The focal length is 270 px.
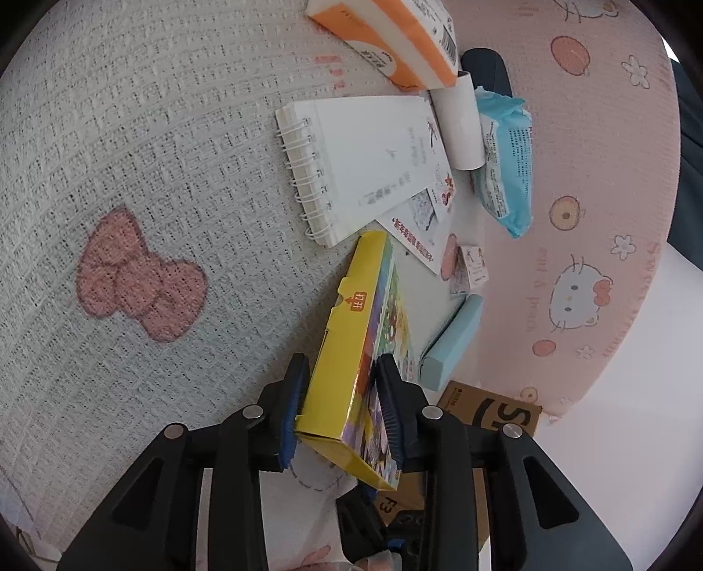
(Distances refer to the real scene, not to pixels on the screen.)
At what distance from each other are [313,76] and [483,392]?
1.676 feet

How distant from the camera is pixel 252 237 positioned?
0.354ft

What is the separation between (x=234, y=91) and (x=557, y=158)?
1.438ft

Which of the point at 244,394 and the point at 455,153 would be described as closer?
the point at 244,394

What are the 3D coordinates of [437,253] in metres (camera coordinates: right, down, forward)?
(0.094, -0.041, 0.264)

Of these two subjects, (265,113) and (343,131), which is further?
(343,131)

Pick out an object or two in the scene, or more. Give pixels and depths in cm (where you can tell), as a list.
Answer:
- orange pack [395,39]
- notebook [364,162]: 13.5 cm
- pale blue case [452,343]: 30.8 cm
- mat [131,153]
- blue tissue pack [505,162]: 21.0 cm
- brown carton [491,408]: 39.2 cm

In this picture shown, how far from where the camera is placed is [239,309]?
0.11 m

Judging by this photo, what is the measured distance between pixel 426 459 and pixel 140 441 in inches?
4.49

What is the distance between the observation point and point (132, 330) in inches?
2.92

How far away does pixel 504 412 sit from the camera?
0.38 metres

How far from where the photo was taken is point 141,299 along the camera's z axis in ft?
0.25

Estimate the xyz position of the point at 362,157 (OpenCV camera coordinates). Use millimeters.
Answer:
(9, -73, 133)

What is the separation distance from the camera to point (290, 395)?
8.3 centimetres

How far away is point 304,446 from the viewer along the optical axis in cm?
17.0

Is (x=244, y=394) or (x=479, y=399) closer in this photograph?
(x=244, y=394)

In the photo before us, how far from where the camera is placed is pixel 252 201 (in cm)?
10.3

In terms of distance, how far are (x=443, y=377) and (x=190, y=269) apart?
1.000ft
